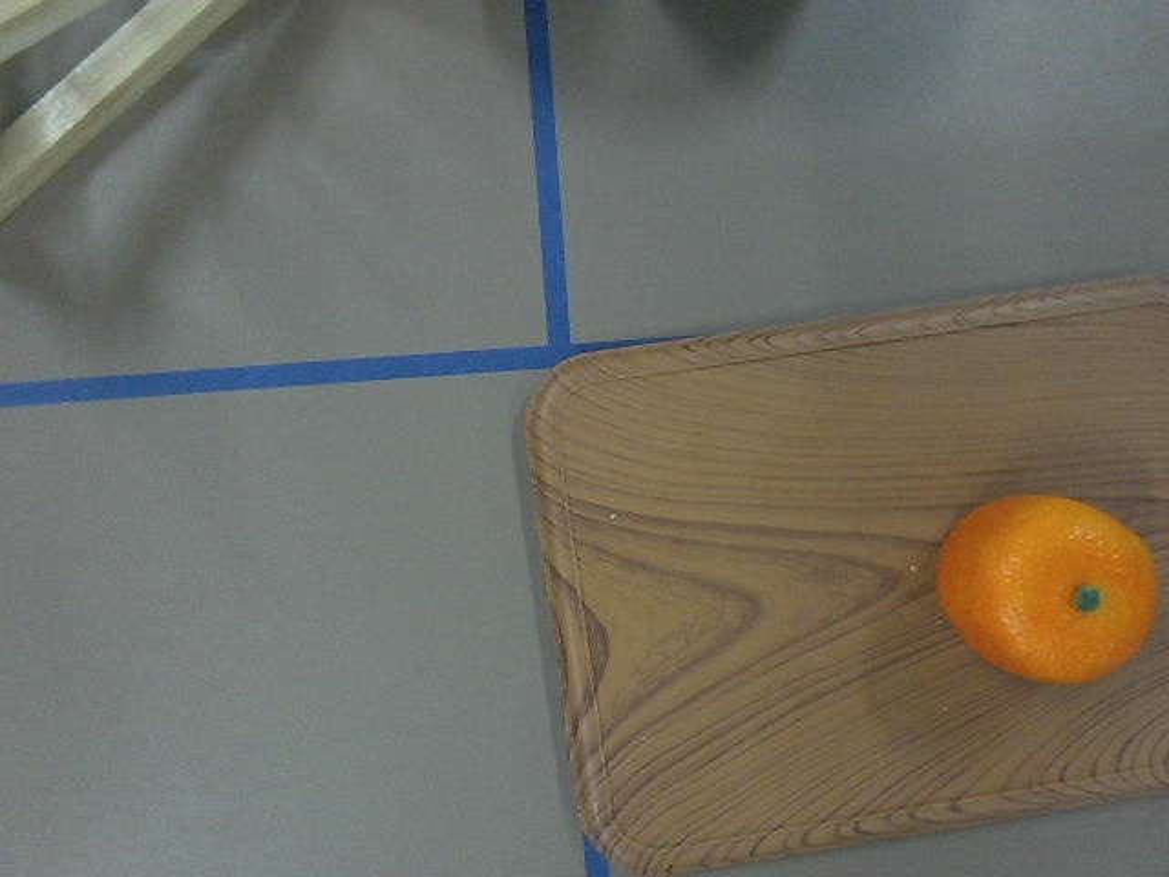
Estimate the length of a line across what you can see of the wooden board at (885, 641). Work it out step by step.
Actual size ~ 21.4 cm
Edges: (840, 320), (912, 832)
Size in the image = sqrt((912 - 840)**2 + (832 - 320)**2) = 517 px
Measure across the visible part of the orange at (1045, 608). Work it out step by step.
Actual size ~ 6.9 cm
Edges: (1045, 496), (1045, 680)
Size in the image = 680 - 496 = 184 px
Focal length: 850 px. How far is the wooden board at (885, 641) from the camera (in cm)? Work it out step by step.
Depth = focal length * actual size / size in the image = 850 * 21.4 / 517 = 35.2 cm
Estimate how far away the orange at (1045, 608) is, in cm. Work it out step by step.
Depth = focal length * actual size / size in the image = 850 * 6.9 / 184 = 31.9 cm
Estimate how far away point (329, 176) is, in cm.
37.4
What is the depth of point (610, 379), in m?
0.36
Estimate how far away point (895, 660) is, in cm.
35.5
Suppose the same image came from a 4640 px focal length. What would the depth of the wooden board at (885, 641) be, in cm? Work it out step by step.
Depth = focal length * actual size / size in the image = 4640 * 21.4 / 517 = 192.1 cm
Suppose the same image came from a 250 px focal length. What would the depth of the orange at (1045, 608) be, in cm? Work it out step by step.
Depth = focal length * actual size / size in the image = 250 * 6.9 / 184 = 9.4 cm
